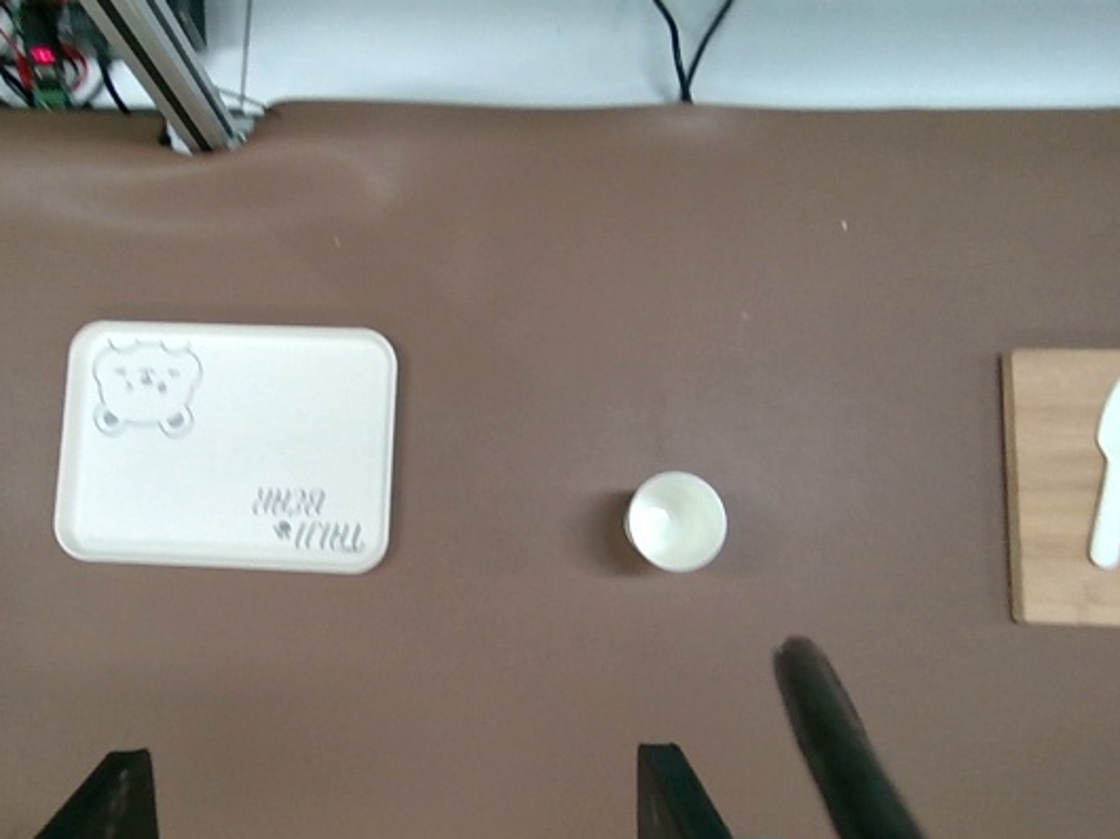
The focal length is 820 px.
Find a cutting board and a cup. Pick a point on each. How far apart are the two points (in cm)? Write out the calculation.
Cutting board: at (1057, 392), depth ≈ 71.3 cm
Cup: at (677, 514), depth ≈ 66.7 cm
Difference across the image ≈ 36.5 cm
Depth difference = 71.3 − 66.7 = 4.6 cm
Total distance = √(difference across the image² + depth difference²) = √(36.5² + 4.6²) = 36.8 cm
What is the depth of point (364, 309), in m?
0.768
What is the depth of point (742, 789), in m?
0.705
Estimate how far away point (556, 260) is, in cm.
76.3
